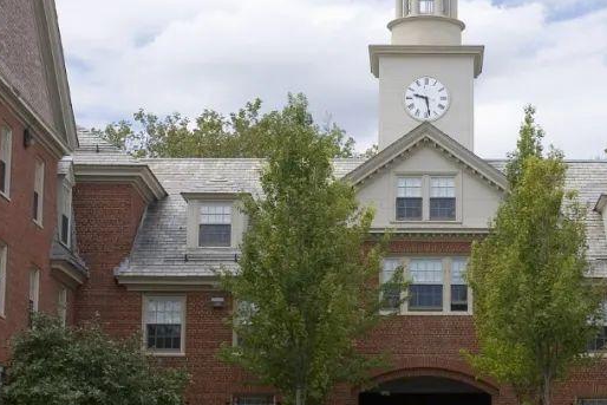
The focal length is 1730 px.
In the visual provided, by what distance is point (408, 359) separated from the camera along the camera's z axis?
42537 mm

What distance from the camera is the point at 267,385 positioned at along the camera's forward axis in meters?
40.0

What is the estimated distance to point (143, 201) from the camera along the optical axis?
150 feet

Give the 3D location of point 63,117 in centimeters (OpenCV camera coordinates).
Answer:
(-566, -201, 4133)

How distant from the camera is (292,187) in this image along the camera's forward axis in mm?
35625

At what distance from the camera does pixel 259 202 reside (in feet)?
120

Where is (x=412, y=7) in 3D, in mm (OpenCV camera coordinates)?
(3162, -5655, 49967)

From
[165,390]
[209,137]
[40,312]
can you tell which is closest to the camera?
[165,390]

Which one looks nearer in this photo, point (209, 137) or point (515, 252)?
point (515, 252)

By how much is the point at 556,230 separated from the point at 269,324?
6275 mm

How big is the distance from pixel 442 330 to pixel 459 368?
3.48ft

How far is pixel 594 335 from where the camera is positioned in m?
36.5

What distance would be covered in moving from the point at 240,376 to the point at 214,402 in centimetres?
90

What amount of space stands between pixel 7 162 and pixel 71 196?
22.6ft

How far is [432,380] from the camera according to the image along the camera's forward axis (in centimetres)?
4325

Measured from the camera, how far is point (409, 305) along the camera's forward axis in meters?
42.8

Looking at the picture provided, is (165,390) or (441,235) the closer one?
(165,390)

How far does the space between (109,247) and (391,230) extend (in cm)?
762

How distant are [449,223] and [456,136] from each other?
6564 millimetres

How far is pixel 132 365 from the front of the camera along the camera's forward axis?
3334cm

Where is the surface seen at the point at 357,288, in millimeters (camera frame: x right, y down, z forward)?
(1157, 1855, 37266)

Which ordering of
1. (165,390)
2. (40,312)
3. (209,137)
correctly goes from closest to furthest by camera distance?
(165,390) → (40,312) → (209,137)

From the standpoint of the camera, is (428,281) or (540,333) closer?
(540,333)
